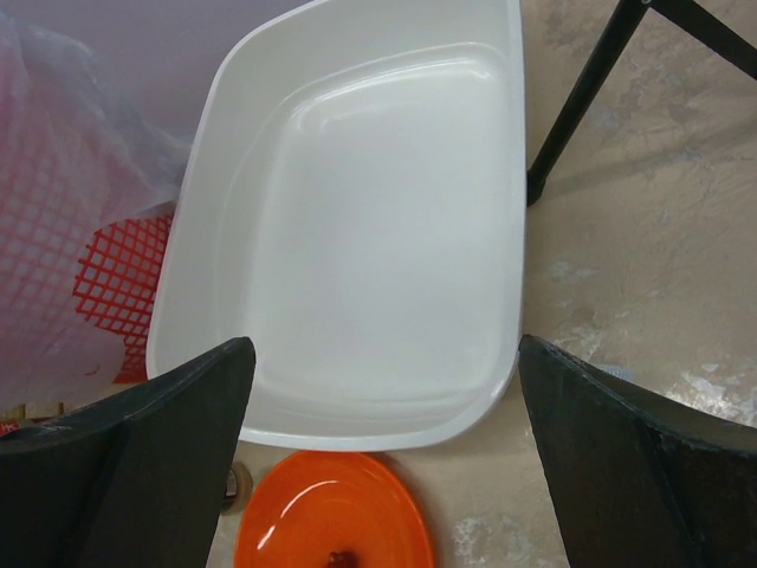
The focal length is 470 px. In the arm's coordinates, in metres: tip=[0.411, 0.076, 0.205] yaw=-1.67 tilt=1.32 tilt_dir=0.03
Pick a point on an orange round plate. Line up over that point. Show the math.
Orange round plate: pixel (322, 503)
Spot straight below the gripper: (475, 402)
Gap right in the picture: about -0.133 m
Gap up in the picture: about -0.050 m
Picture right, in the arm's axes = (cos(yaw), sin(yaw)) = (cos(-1.67), sin(-1.67)) = (-0.099, -0.995)
Picture up, in the arm's axes = (-sin(yaw), cos(yaw)) = (0.995, -0.099)
Move = gap right * picture right + gap up * picture up = -0.133 * (-0.099, -0.995) + (-0.050) * (0.995, -0.099) = (-0.037, 0.137) m
Goal = tip + move = (0.411, 0.076) + (-0.037, 0.137) = (0.374, 0.213) m
Distance to move = sqrt((-0.037)^2 + 0.137^2) = 0.142 m
Lined up already (within 0.02 m)? 0.142 >= 0.02, so no
